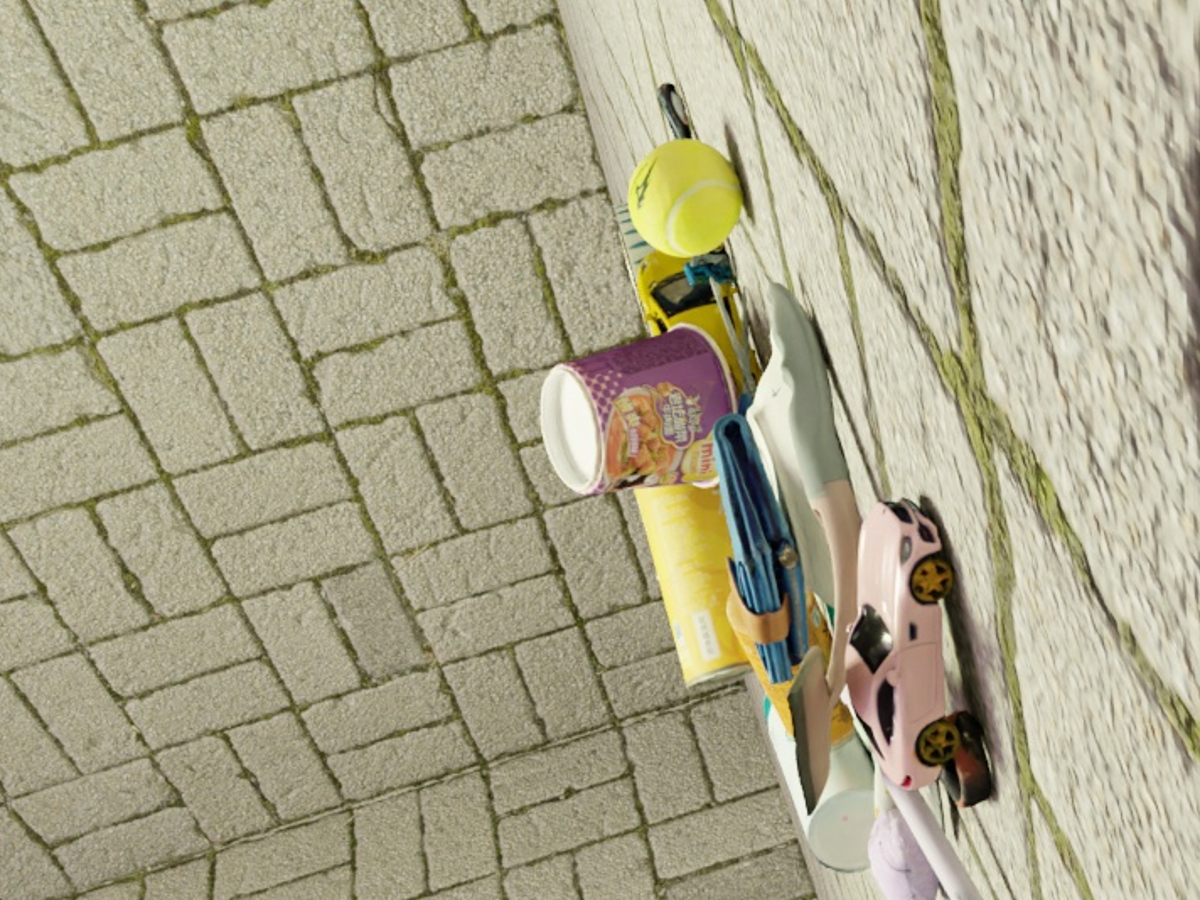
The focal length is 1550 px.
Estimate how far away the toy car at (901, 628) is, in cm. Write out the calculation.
Edge pixels: (897, 502), (905, 790)
True size across the line of sight ≈ 11.7 cm
Apparent size = √((905 − 897)² + (790 − 502)²) = 288 px
Distance from the camera = focal length × true size ÷ apparent size = 1550 × 11.7 ÷ 288 = 63.0 cm
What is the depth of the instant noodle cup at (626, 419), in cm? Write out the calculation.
Edge pixels: (540, 409), (735, 409)
True size across the line of sight ≈ 12.7 cm
Apparent size = 735 − 540 = 195 px
Distance from the camera = focal length × true size ÷ apparent size = 1550 × 12.7 ÷ 195 = 100.9 cm
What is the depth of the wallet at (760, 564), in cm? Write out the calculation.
Edge pixels: (735, 412), (789, 680)
True size across the line of sight ≈ 15.7 cm
Apparent size = √((789 − 735)² + (680 − 412)²) = 273 px
Distance from the camera = focal length × true size ÷ apparent size = 1550 × 15.7 ÷ 273 = 89.1 cm
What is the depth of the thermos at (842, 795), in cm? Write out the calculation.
Edge pixels: (765, 698), (824, 867)
True size across the line of sight ≈ 13.6 cm
Apparent size = √((824 − 765)² + (867 − 698)²) = 179 px
Distance from the camera = focal length × true size ÷ apparent size = 1550 × 13.6 ÷ 179 = 117.8 cm
